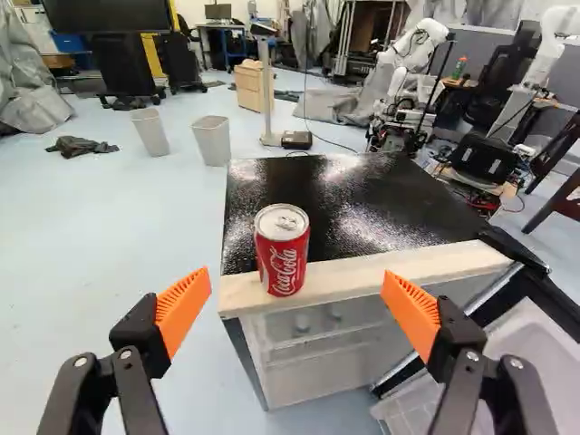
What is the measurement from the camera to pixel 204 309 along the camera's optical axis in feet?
3.442

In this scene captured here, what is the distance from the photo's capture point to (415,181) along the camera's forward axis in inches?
19.30

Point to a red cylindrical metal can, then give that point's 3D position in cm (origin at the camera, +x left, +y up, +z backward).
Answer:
[283,251], at (1.7, -2.5, -23.0)

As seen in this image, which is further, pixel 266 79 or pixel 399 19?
pixel 399 19

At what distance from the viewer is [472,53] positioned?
2494 mm

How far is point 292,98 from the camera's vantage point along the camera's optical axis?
13.610ft

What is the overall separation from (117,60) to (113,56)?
5.3 centimetres

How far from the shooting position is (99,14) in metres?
2.454

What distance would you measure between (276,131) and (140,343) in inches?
121.43

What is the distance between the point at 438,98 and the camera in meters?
2.122

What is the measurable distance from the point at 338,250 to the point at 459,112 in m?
3.192

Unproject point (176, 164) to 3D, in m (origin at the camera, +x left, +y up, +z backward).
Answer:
(1.193, 0.613, -2.090)

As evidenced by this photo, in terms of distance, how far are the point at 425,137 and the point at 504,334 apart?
7.520 ft

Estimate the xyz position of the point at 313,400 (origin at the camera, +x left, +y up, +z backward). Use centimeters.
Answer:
(-5.2, -65.3, -81.3)

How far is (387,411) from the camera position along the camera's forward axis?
67.7cm

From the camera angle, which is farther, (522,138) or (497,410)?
(522,138)

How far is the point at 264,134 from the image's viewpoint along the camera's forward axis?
2598mm

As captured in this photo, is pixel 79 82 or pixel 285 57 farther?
pixel 285 57
